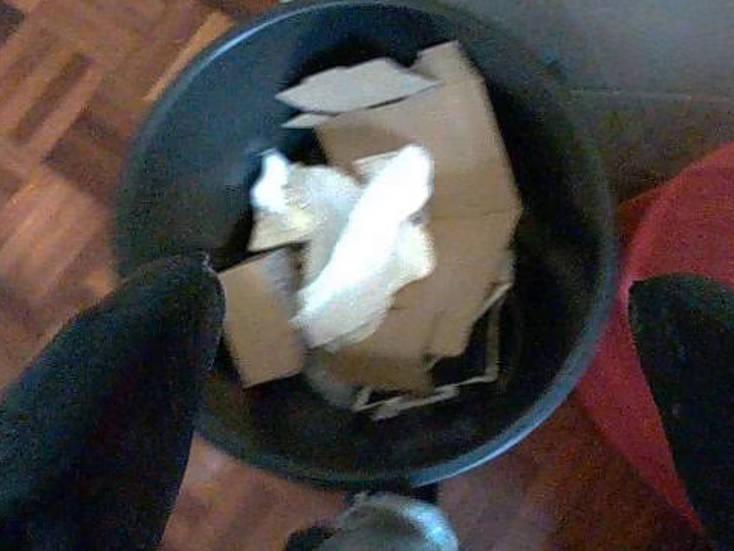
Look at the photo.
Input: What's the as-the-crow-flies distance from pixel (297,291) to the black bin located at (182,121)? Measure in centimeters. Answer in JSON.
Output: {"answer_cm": 14.0}
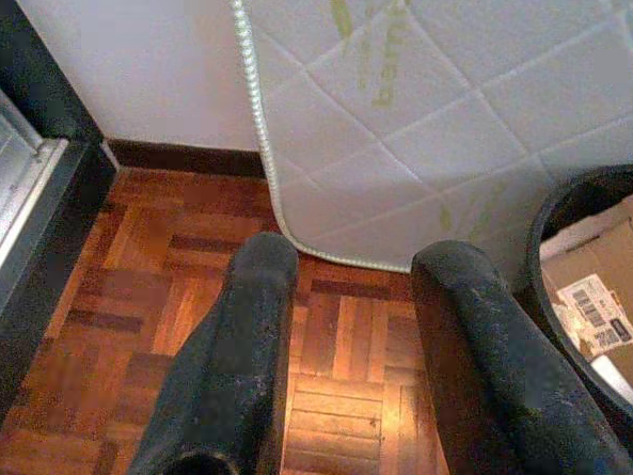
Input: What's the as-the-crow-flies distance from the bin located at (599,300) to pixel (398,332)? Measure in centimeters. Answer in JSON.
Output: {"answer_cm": 26.8}
